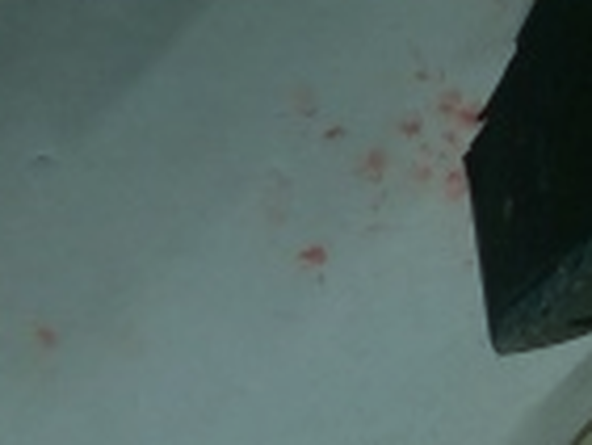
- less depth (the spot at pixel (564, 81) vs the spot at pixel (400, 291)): the spot at pixel (564, 81)
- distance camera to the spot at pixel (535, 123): 9.4 centimeters
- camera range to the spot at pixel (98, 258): 14.0 centimeters
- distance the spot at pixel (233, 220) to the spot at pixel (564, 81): 6.9 centimeters
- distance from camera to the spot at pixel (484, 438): 18.3 centimeters
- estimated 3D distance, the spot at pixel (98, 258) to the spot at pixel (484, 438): 8.7 centimeters
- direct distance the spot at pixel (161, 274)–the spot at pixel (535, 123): 7.1 centimeters
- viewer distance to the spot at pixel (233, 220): 14.6 centimeters
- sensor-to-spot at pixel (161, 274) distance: 14.5 centimeters
